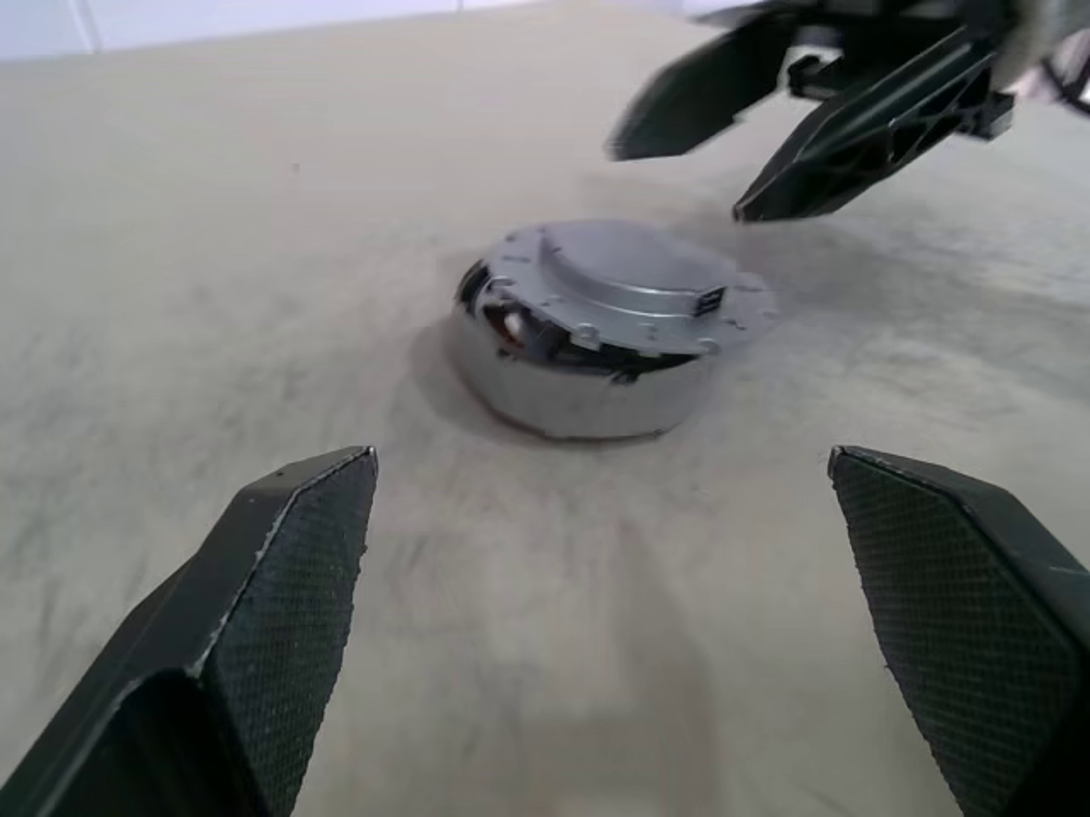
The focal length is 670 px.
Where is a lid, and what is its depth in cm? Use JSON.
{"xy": [629, 290], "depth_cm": 18.5}
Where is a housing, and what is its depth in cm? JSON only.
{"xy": [579, 383], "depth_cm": 18.4}
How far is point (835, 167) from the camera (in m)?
0.160
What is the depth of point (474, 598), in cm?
16.2
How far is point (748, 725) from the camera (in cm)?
14.0
